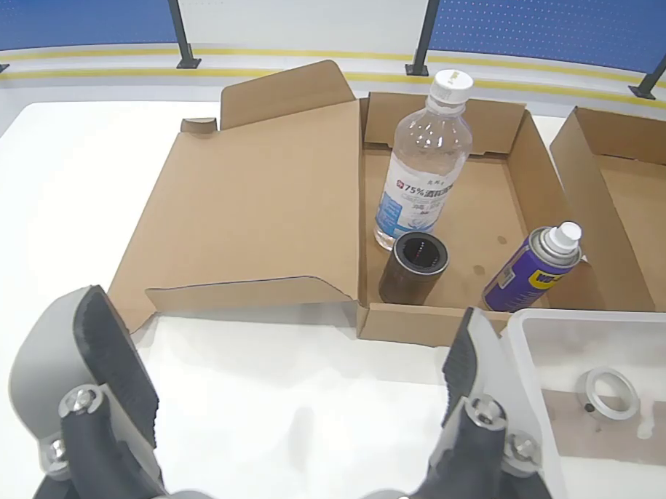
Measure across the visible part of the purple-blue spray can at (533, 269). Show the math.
True span ≈ 4.4 cm
Edges: (516, 250), (550, 288)
Apparent span = √((550 - 516)² + (288 - 250)²) = 51 px
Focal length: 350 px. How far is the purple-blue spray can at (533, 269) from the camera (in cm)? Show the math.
Depth = focal length × true span / apparent span = 350 × 4.4 / 51 = 30.2 cm
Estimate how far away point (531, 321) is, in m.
0.26
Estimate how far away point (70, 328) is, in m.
0.09
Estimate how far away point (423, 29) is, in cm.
196.0
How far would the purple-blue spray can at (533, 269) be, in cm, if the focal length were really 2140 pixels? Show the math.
Depth = focal length × true span / apparent span = 2140 × 4.4 / 51 = 184.6 cm
